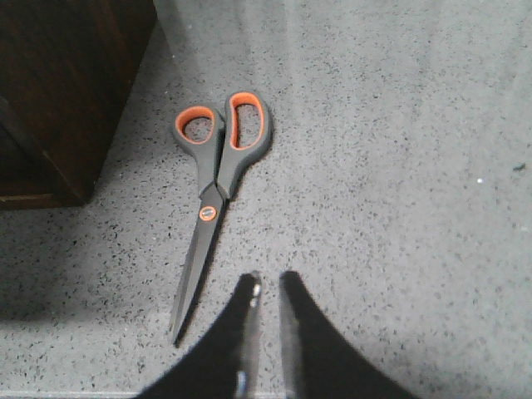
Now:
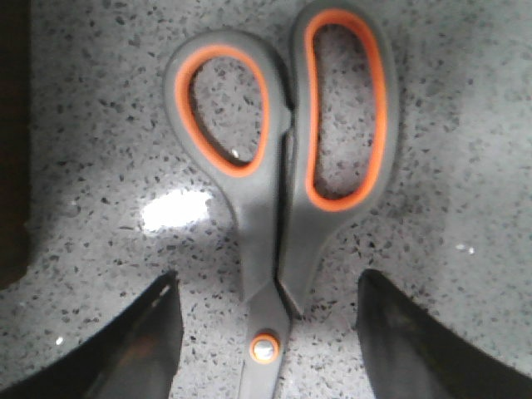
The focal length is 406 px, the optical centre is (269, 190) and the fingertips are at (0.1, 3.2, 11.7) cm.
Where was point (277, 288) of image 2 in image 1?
[216, 185]
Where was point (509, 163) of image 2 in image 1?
[326, 135]
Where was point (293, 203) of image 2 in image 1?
[224, 150]
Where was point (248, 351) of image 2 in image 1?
[199, 215]
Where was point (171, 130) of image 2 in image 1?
[173, 143]
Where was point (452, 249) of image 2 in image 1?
[306, 169]
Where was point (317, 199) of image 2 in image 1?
[235, 147]
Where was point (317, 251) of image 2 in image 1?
[236, 166]
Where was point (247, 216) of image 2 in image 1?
[202, 158]
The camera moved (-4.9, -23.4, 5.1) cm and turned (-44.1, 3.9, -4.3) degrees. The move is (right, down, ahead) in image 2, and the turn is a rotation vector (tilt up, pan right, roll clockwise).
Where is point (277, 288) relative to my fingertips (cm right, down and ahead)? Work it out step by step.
In image 1: (216, 185)
Lens distortion: small
With the camera's turn undone = (216, 185) rotated by (44.1, -3.9, 4.3) degrees = (174, -225)
Parallax in y = -225 - 288 = -513 px
Pixels from centre = -225 - 190 = -415 px
Depth = (focal length * move down - pixels from centre * move ahead) / parallax = (406 * (-23.4) - (-415) * 5.1) / (-513) = (-9500.4 - (-2116.5)) / (-513) = -7383.9 / (-513) = 14.4 cm
Right of the camera = (x - centre x) * depth / focal length = (277 - 269) * 14.4 / 406 = 0.3 cm
Down from the camera = (y - centre y) * depth / focal length = (288 - 190) * 14.4 / 406 = 3.5 cm
Offset = (right, down, depth) - fingertips = (0.3, 3.5, 14.4) - (0.1, 3.2, 11.7) = (0.2, 0.3, 2.7) cm
Would the fingertips close on that exact spot? no
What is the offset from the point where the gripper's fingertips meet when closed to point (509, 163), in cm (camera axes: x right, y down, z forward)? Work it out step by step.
In image 1: (326, 135)
Lens distortion: small
With the camera's turn undone = (326, 135) rotated by (44.1, -3.9, 4.3) degrees = (345, -314)
Parallax in y = -314 - 163 = -477 px
Pixels from centre = -314 - 190 = -504 px
Depth = (focal length * move down - pixels from centre * move ahead) / parallax = (406 * (-23.4) - (-504) * 5.1) / (-477) = (-9500.4 - (-2570.4)) / (-477) = -6930 / (-477) = 14.5 cm
Right of the camera = (x - centre x) * depth / focal length = (509 - 269) * 14.5 / 406 = 8.6 cm
Down from the camera = (y - centre y) * depth / focal length = (163 - 190) * 14.5 / 406 = -1.0 cm
Offset = (right, down, depth) - fingertips = (8.6, -1.0, 14.5) - (0.1, 3.2, 11.7) = (8.5, -4.2, 2.8) cm
Would the fingertips close on that exact spot? no
